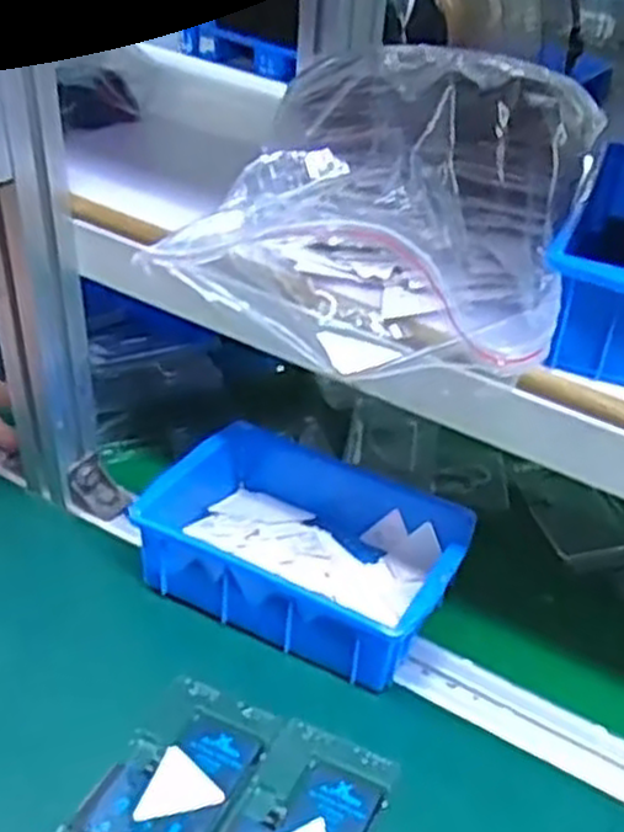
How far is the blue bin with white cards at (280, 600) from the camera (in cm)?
63.3
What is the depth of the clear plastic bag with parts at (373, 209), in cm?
50.1
